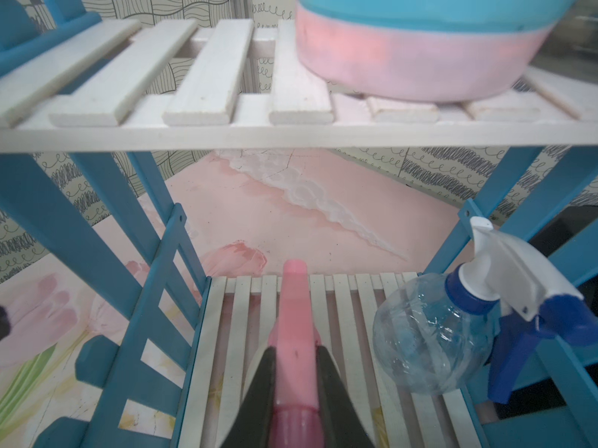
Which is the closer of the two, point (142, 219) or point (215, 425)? point (142, 219)
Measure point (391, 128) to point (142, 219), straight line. 17.6 cm
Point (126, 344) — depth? 15.6 cm
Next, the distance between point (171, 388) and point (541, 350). 29.0 cm
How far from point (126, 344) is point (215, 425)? 13.6 cm
